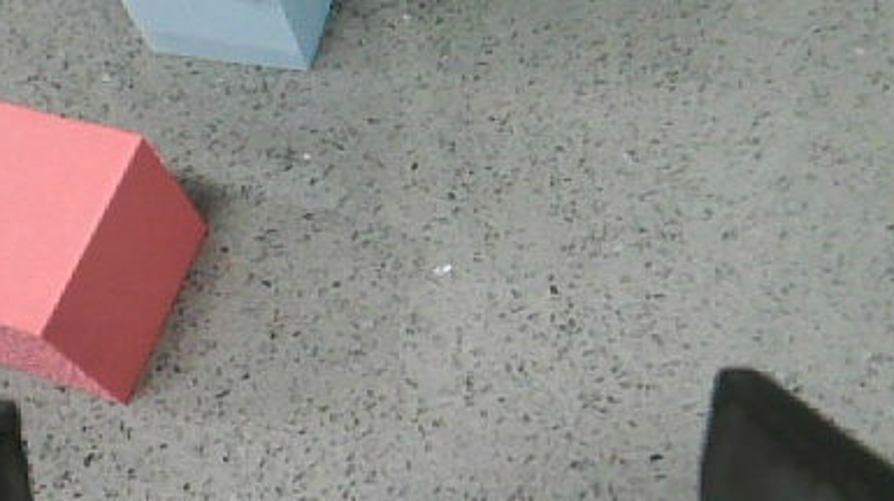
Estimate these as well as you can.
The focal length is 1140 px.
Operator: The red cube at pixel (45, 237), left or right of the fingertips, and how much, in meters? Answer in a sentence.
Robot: Measured sideways from the fingers, the position of the red cube at pixel (45, 237) is 0.088 meters left.
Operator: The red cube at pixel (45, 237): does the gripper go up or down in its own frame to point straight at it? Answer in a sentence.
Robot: To aim directly at the red cube at pixel (45, 237), the end effector must shift, in its own frame, down.
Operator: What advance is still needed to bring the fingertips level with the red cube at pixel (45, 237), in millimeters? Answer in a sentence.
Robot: The along-axis distance from the fingertips to the red cube at pixel (45, 237) works out to 182 millimeters.
